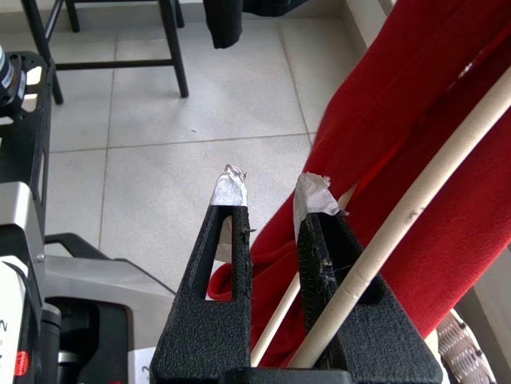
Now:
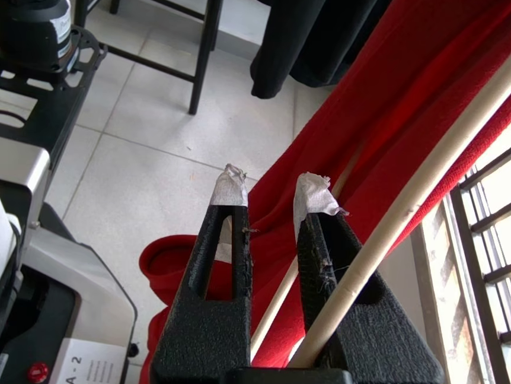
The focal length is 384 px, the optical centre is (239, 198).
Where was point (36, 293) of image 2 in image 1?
[92, 318]
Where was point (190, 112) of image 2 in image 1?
[183, 95]
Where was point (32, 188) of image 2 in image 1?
[22, 224]
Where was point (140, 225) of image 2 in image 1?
[172, 221]
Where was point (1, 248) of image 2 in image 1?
[7, 291]
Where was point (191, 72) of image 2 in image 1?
[168, 55]
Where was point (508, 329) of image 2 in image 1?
out of view
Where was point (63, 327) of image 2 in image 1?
[124, 343]
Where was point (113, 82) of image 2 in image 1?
[101, 96]
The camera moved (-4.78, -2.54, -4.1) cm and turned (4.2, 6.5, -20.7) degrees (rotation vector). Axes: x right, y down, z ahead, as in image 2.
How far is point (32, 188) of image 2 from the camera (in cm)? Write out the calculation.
Same point in image 1: (22, 224)
Lens distortion: small
Without the rotation = (22, 224) rotated by (-4.2, -6.5, 20.7) degrees = (-39, 162)
Parallax in x = -39 - 32 = -71 px
Pixels from centre = -39 - 239 = -278 px
Depth = (focal length * move right - pixels from centre * move ahead) / parallax = (384 * (-4.78) - (-278) * (-4.1)) / (-71) = (-1835.52 - 1139.8) / (-71) = -2975.32 / (-71) = 41.9 cm
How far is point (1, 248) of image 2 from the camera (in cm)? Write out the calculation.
Same point in image 1: (7, 291)
Lens distortion: small
Without the rotation = (7, 291) rotated by (-4.2, -6.5, 20.7) degrees = (-86, 224)
Parallax in x = -86 - 1 = -87 px
Pixels from centre = -86 - 239 = -325 px
Depth = (focal length * move right - pixels from centre * move ahead) / parallax = (384 * (-4.78) - (-325) * (-4.1)) / (-87) = (-1835.52 - 1332.5) / (-87) = -3168.02 / (-87) = 36.4 cm
